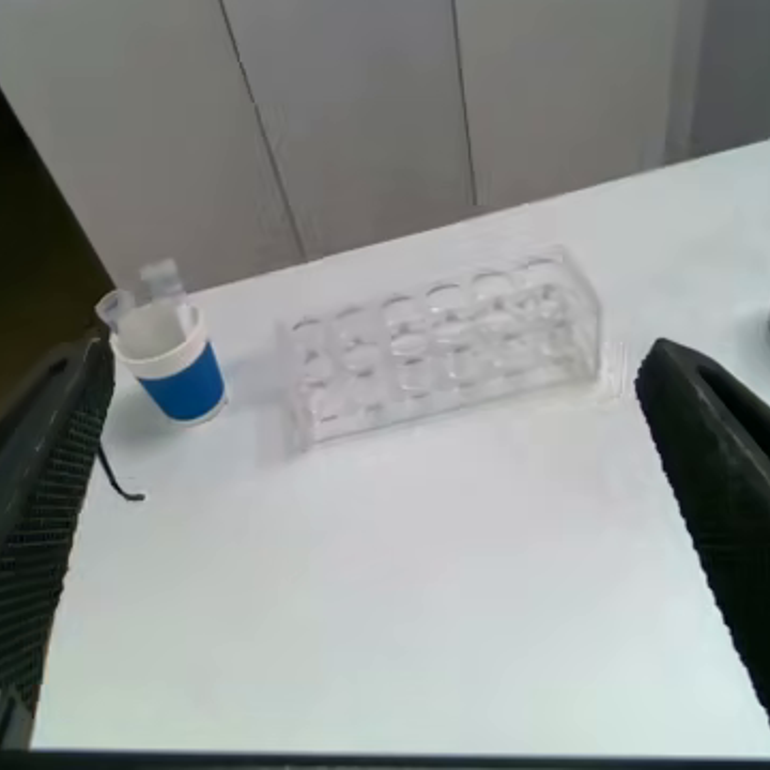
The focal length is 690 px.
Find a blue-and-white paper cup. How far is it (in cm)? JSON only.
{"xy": [163, 353], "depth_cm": 56.2}
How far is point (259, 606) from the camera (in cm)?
47.3
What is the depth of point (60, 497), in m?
0.10
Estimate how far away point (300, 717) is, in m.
0.42
